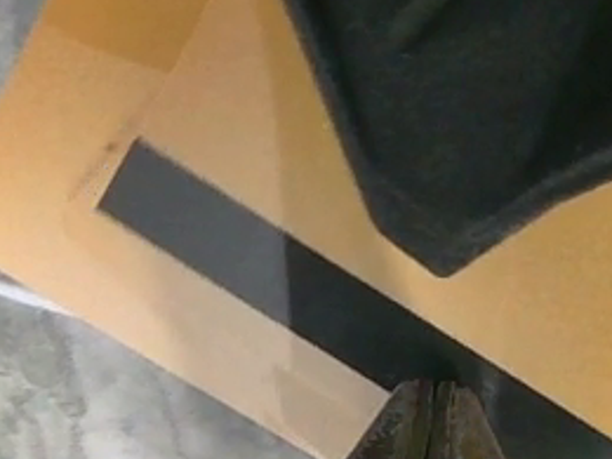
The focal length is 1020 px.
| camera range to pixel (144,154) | 15.5 centimeters |
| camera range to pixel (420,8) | 9.6 centimeters |
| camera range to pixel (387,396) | 15.4 centimeters |
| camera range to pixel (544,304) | 14.7 centimeters |
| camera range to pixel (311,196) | 15.0 centimeters |
